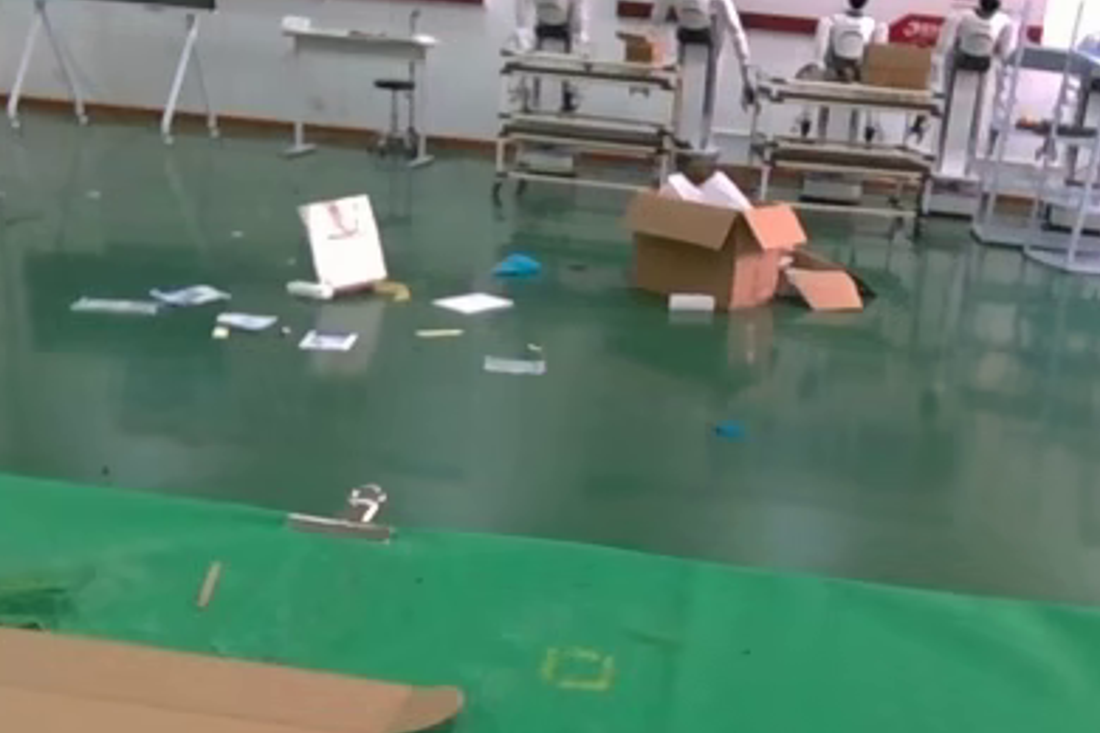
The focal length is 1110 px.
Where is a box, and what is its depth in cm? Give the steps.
Pixel: (692, 249)
Endpoints: (635, 245), (784, 261)
Size in pixels = √((784 − 635)² + (261 − 245)²) = 150 px
Actual size ≈ 58.6 cm
Depth = focal length × actual size ÷ size in pixels = 1110 × 58.6 ÷ 150 = 433.6 cm
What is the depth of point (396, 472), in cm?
272.7
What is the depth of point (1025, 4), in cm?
566.2
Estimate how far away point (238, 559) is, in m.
0.71
